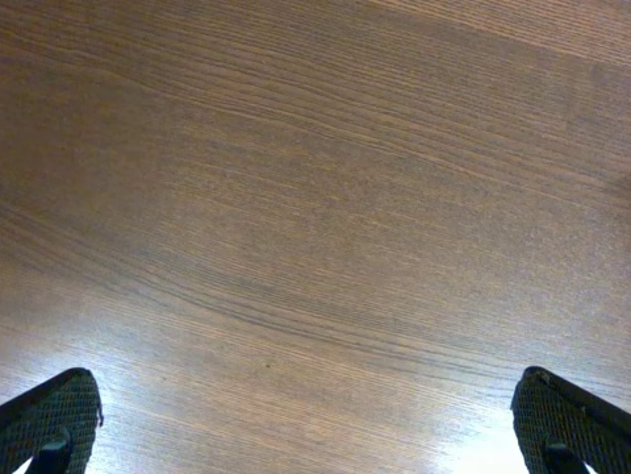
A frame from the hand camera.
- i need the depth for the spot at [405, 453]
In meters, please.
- 0.368 m
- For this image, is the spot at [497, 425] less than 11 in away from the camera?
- no
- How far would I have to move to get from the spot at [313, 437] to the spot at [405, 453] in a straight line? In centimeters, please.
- 8.1 cm
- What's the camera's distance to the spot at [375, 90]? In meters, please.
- 0.329 m
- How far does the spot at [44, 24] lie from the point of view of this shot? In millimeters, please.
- 338 mm
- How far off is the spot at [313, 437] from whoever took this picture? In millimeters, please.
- 371 mm
